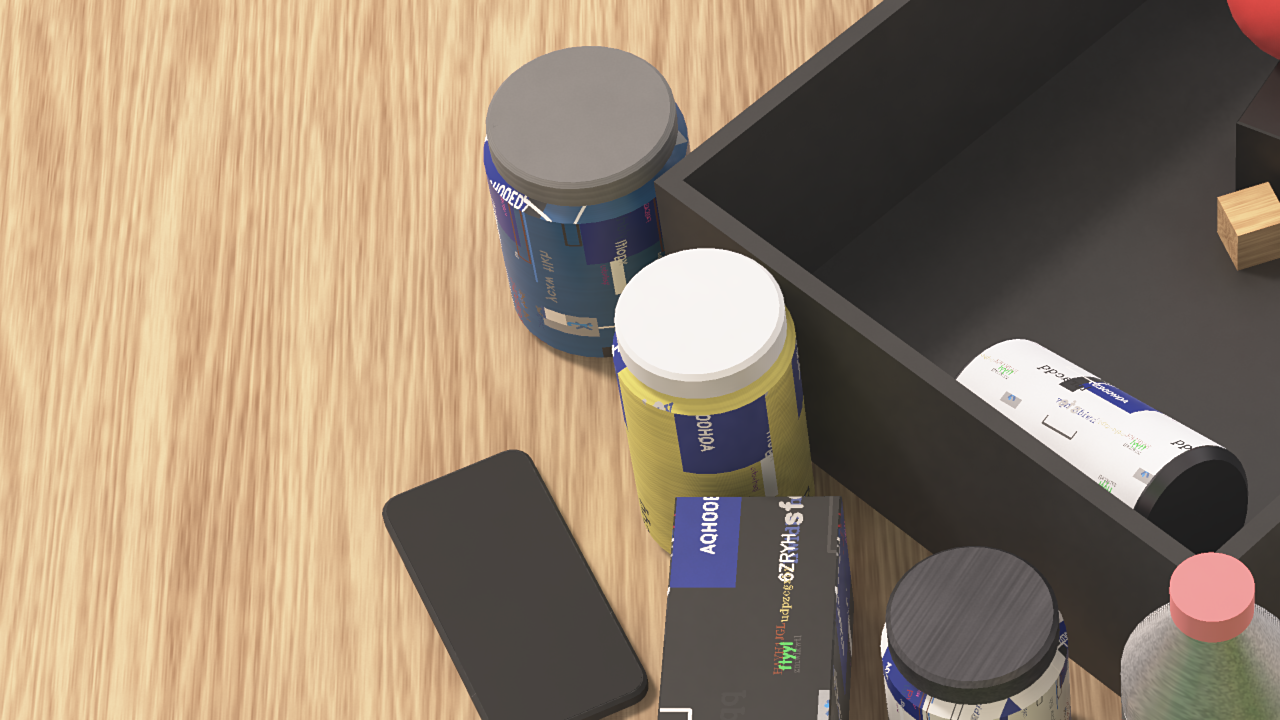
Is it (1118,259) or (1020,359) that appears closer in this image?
(1020,359)

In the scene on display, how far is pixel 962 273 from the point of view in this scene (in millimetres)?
1774

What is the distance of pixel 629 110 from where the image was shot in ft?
5.582

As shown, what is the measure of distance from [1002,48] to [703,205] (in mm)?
203

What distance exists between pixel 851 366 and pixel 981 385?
57 mm

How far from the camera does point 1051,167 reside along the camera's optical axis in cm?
180.5

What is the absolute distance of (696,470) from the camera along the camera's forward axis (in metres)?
1.634

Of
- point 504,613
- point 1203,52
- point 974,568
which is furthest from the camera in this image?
point 1203,52

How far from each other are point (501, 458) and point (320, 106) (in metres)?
0.234

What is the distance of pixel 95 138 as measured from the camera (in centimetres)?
188.2

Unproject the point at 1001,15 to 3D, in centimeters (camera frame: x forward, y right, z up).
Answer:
(177.7, 15.7, 15.0)

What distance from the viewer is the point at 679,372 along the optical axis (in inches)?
62.76

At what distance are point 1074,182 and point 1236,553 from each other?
0.314 meters

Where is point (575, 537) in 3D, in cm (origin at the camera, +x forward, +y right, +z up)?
(171.2, -2.7, -7.4)

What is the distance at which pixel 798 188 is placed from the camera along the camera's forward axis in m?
1.736

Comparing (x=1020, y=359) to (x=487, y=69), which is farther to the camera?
(x=487, y=69)

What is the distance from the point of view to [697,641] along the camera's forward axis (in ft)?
5.181
